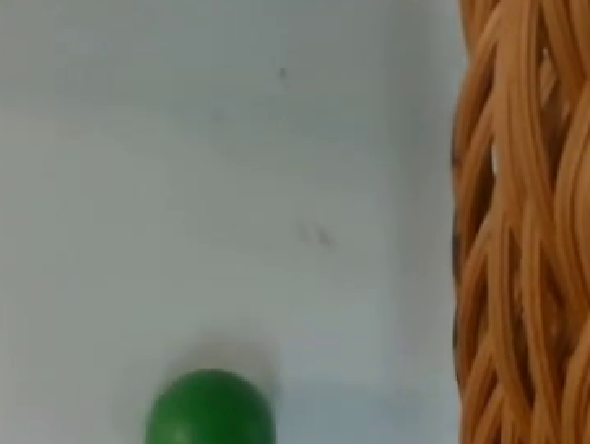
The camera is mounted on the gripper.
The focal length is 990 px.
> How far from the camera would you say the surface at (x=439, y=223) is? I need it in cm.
38 centimetres.
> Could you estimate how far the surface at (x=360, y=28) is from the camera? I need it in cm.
36 centimetres.
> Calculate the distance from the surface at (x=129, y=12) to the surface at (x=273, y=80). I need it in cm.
6 centimetres.
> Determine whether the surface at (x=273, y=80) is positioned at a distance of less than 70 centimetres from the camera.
Yes.
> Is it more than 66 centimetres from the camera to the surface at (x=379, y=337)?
No.
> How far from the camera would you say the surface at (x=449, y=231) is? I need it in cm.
38 centimetres.
